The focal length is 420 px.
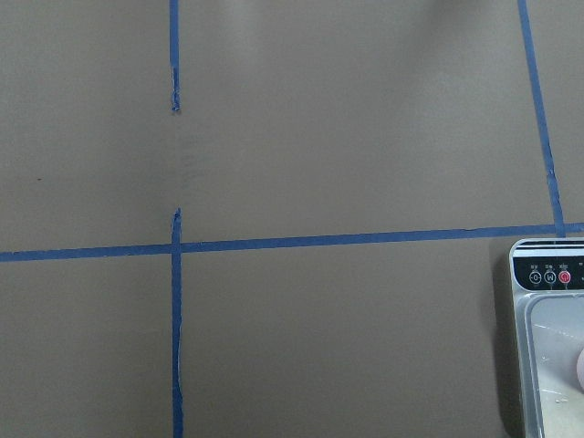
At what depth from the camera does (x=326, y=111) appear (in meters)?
0.46

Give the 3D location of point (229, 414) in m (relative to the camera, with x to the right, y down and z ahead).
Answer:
(-0.061, 0.187, 0.411)

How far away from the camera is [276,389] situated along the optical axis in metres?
0.42

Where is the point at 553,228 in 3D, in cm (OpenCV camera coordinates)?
(27.4, 0.7, 44.4)

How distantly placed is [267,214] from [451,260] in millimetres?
195

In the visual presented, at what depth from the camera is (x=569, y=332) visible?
15.60 inches

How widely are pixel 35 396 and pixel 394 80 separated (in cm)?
49.2

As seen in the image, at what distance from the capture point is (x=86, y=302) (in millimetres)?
427

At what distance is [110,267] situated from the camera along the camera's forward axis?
1.421 ft

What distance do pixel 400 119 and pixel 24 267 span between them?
42.3 centimetres

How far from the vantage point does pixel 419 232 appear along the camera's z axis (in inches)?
17.44

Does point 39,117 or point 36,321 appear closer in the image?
point 36,321

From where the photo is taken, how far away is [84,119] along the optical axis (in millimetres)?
459

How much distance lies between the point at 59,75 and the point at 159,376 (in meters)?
0.34

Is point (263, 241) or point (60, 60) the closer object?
point (263, 241)

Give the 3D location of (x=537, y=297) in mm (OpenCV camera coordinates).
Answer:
(231, 72, 399)

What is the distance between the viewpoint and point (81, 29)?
0.48m

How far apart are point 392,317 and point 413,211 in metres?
0.11

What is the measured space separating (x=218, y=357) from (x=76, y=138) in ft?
0.91

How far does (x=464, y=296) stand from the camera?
432mm
